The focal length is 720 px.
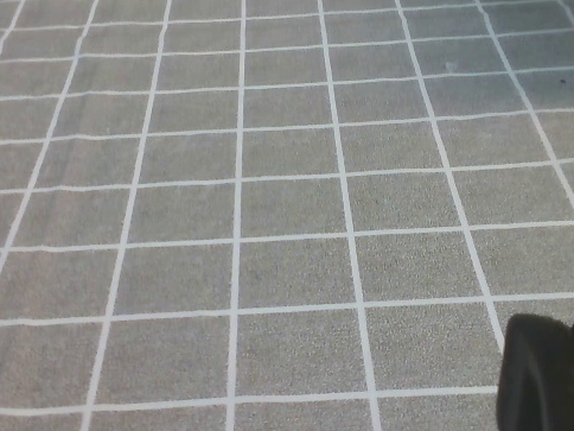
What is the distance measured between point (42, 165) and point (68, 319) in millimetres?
104

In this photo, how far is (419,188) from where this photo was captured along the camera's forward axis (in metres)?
0.326

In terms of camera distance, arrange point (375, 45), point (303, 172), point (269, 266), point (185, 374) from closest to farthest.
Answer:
point (185, 374) < point (269, 266) < point (303, 172) < point (375, 45)

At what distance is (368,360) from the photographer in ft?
0.852

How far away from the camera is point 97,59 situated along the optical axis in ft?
1.394

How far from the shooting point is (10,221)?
0.326m

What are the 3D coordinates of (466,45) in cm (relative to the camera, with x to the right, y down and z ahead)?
(10.2, -9.7, 41.3)

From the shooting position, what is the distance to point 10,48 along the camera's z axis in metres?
0.441

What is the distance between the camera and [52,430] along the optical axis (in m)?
0.247

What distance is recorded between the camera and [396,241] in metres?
0.302

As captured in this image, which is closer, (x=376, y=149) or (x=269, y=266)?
(x=269, y=266)

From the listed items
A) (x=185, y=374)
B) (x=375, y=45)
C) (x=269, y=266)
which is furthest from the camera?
(x=375, y=45)

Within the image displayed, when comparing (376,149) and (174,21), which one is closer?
(376,149)

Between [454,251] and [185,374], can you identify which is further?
[454,251]

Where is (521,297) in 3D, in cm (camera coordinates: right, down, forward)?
(9.0, 3.1, 27.7)

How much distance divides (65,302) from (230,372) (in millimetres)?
77

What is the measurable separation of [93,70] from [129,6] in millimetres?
77

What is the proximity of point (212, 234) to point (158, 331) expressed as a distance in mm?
55

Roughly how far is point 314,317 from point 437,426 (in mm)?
61

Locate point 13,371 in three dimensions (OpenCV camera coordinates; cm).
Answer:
(-10.0, 5.7, 26.6)

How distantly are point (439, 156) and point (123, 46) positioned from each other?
0.207m

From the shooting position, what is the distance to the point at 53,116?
384 mm

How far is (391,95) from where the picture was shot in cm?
38.1
